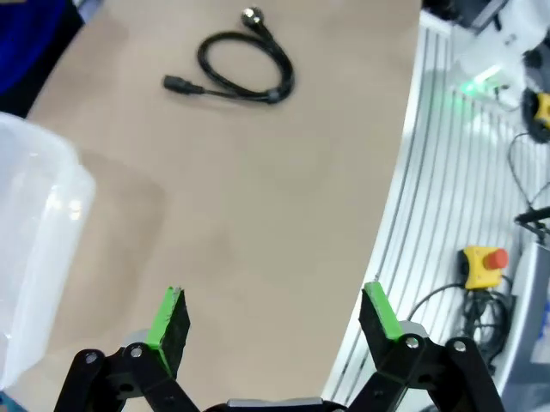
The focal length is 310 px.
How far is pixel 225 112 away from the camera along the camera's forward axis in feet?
1.364

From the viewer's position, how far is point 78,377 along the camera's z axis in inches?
2.99

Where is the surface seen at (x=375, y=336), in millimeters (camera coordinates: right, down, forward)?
(42, 51, 116)

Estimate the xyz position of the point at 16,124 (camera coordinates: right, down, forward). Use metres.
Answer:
(-0.321, -0.108, 0.281)

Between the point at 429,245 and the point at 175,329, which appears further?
the point at 429,245

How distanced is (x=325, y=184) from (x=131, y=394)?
35.3cm

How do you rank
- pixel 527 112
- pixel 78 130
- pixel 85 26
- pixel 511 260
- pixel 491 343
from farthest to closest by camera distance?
pixel 527 112
pixel 511 260
pixel 491 343
pixel 85 26
pixel 78 130

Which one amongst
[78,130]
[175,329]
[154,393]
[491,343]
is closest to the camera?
[154,393]

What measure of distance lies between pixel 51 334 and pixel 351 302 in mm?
434

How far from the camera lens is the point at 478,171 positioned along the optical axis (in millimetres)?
590

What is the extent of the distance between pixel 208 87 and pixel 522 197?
73.6 centimetres

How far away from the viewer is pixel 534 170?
0.604 meters

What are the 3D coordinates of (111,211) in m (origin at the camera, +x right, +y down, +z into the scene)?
(-0.221, 0.000, 0.384)

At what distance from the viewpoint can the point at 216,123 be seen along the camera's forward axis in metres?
0.413

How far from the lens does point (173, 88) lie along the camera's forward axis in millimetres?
404

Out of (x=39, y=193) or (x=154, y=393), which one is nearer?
(x=154, y=393)

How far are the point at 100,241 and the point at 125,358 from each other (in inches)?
13.35

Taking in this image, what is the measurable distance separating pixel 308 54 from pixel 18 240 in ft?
1.748

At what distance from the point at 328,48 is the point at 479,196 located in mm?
448

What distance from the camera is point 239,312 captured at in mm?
375

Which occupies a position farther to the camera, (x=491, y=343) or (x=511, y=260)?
(x=511, y=260)

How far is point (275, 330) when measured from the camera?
374 millimetres

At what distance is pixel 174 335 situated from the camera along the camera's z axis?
118 mm
